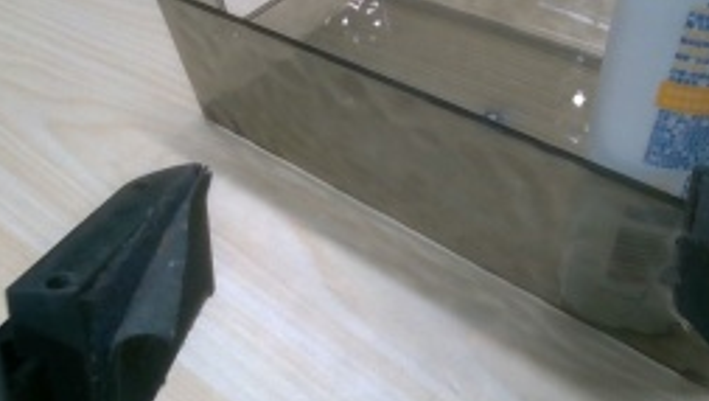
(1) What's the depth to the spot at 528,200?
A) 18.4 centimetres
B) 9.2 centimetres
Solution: A
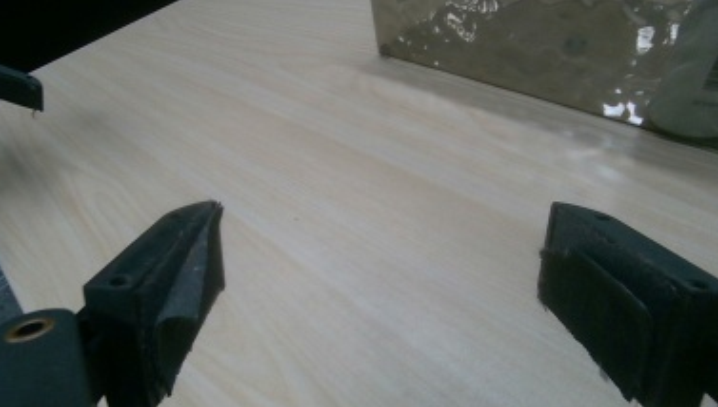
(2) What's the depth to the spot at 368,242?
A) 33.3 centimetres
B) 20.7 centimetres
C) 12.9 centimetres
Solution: B
